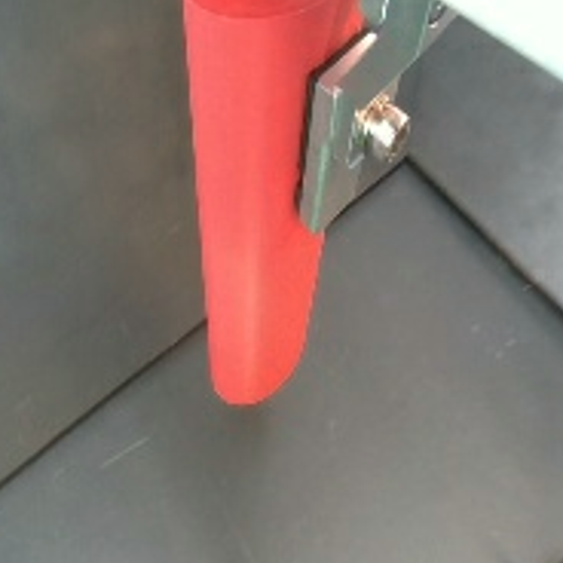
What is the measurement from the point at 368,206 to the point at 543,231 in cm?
12.5

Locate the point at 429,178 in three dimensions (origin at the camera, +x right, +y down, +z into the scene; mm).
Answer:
(122, -64, 405)

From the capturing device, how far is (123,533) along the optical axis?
260mm

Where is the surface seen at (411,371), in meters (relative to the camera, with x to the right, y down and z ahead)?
(0.085, 0.044, 0.327)

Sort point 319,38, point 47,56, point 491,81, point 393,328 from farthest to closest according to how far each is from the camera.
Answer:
1. point 491,81
2. point 393,328
3. point 47,56
4. point 319,38

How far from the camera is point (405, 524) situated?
282 millimetres

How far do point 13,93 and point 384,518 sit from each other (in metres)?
0.27

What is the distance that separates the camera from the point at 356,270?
359 millimetres

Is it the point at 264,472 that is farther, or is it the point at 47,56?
the point at 264,472

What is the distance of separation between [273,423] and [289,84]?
0.20 meters

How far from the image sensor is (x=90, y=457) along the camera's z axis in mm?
274

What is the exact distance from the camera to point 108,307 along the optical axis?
27.8 cm

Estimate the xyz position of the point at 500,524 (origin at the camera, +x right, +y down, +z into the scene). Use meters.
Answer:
(0.125, 0.104, 0.290)

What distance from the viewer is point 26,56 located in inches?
9.41

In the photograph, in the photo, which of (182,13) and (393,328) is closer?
(182,13)

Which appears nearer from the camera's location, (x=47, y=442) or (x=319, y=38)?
(x=319, y=38)

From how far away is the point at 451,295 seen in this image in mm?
360

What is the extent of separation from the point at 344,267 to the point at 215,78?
240mm

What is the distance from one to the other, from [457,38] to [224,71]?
0.33 meters

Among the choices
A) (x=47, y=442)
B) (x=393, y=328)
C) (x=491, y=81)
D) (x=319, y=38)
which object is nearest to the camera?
(x=319, y=38)

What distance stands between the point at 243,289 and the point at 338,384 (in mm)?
151

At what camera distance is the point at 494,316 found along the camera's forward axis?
0.36 m

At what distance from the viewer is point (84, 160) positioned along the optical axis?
0.26 m
